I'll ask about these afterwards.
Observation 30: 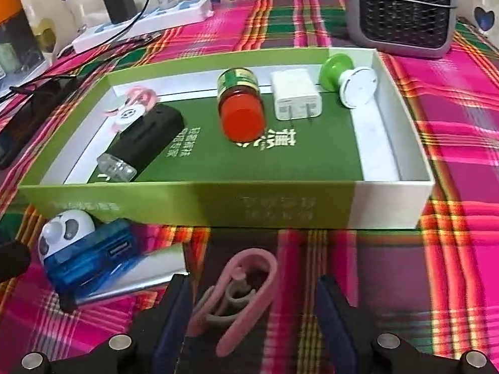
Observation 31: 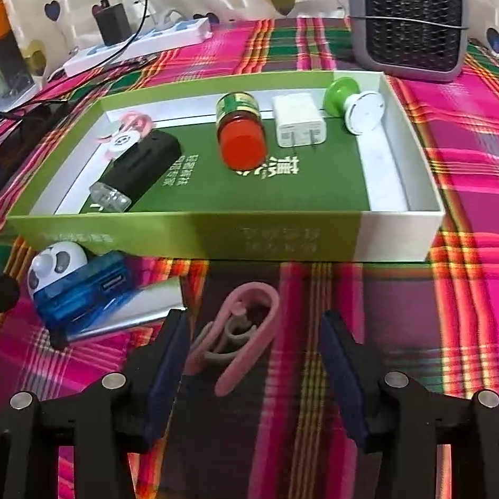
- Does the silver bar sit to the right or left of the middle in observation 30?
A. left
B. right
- A
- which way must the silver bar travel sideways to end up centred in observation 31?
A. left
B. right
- B
